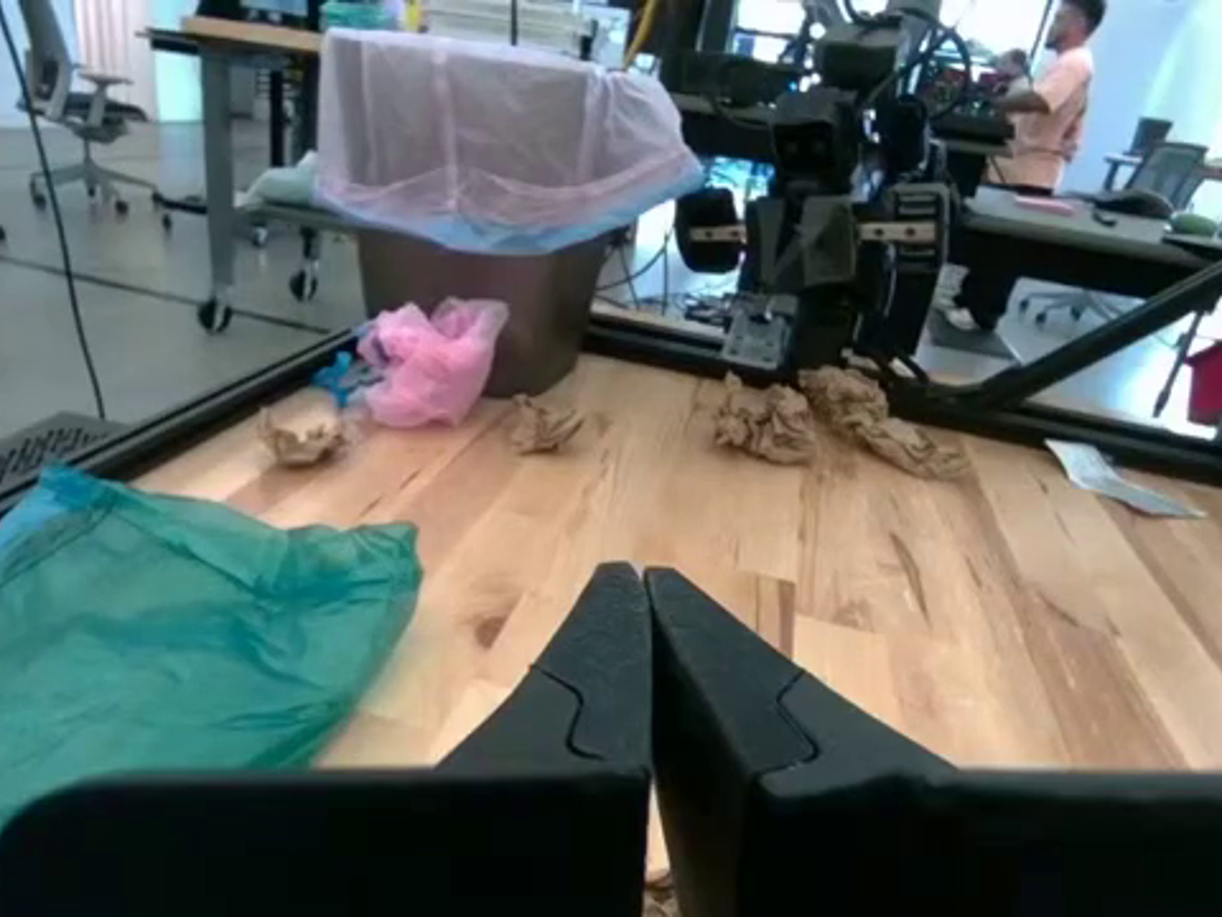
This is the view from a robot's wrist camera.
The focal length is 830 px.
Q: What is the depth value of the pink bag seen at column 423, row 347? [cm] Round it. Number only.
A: 57
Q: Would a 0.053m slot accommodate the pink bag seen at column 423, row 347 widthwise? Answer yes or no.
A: No
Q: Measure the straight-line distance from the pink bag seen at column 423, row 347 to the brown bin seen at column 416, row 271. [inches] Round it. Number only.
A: 3
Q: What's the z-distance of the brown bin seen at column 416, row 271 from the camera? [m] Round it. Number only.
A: 0.60
